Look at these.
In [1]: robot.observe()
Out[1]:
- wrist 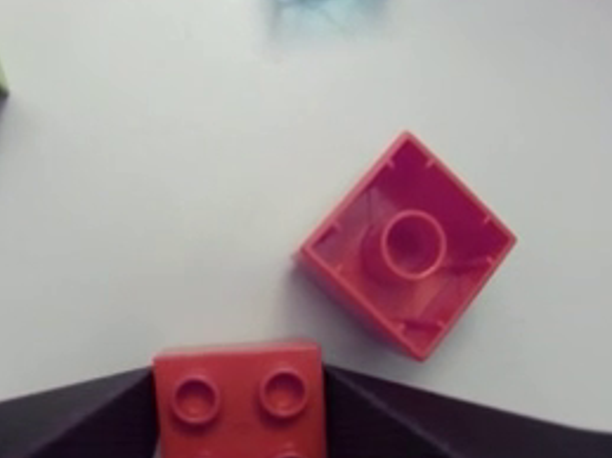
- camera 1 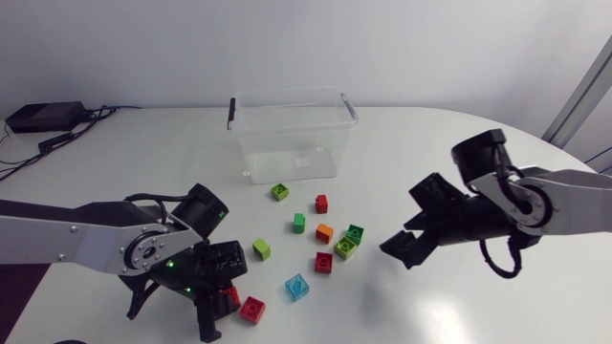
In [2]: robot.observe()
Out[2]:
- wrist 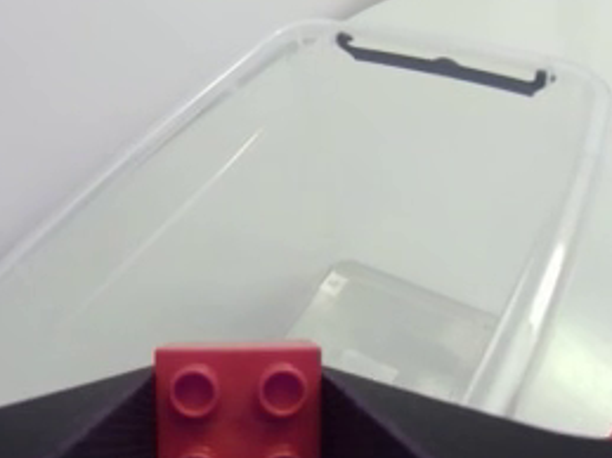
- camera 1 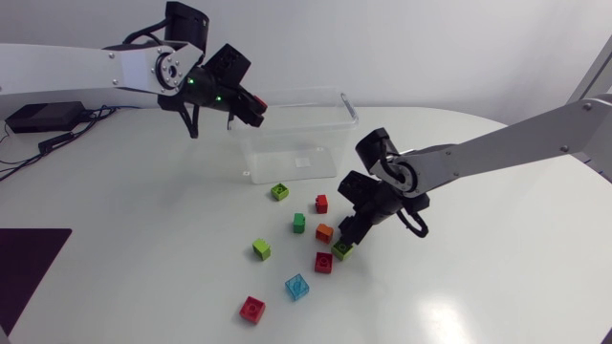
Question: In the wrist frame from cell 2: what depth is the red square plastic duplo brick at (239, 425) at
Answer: 3.7 inches

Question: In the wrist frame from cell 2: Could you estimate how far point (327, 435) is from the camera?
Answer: 3.5 inches

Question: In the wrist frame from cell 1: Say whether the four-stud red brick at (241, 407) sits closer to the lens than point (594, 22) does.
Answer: yes

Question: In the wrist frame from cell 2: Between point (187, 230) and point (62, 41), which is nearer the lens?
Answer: point (187, 230)

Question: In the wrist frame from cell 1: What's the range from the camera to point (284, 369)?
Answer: 3.7 inches

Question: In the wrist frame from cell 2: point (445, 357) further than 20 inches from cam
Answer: no

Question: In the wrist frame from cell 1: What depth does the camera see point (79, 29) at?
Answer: 4.7 inches

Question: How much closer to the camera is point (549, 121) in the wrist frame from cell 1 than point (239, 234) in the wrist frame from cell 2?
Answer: 6.0 inches

